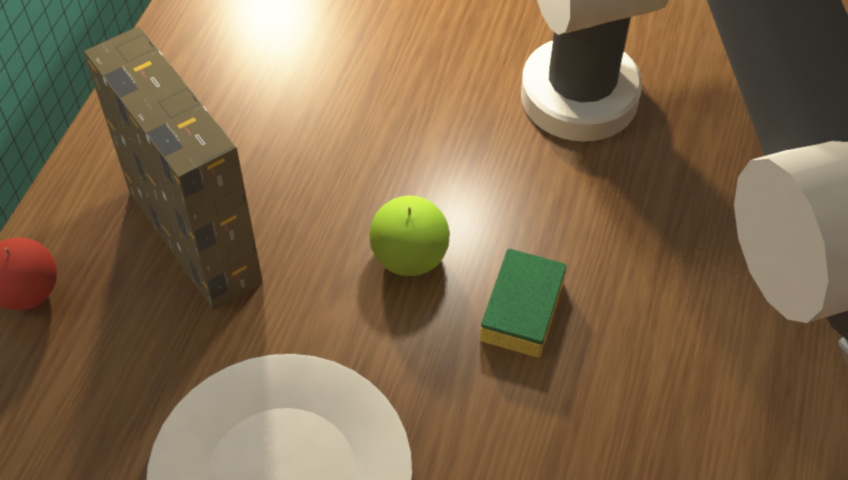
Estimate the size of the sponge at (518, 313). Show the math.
Real span ≈ 9.4 cm
Edges: (508, 348), (536, 256)
Apparent span = √((536 − 508)² + (348 − 256)²) = 96 px
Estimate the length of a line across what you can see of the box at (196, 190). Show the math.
Real span ≈ 26.7 cm
Edges: (94, 46), (262, 282)
Apparent span = √((262 − 94)² + (282 − 46)²) = 290 px
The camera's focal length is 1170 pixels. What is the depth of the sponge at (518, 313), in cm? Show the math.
Depth = focal length × real span ÷ apparent span = 1170 × 9.4 ÷ 96 = 114.6 cm
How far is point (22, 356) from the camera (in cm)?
108.5
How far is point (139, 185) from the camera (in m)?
1.122
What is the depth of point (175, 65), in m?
1.298
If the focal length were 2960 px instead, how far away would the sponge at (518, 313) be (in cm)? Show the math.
Depth = focal length × real span ÷ apparent span = 2960 × 9.4 ÷ 96 = 289.8 cm
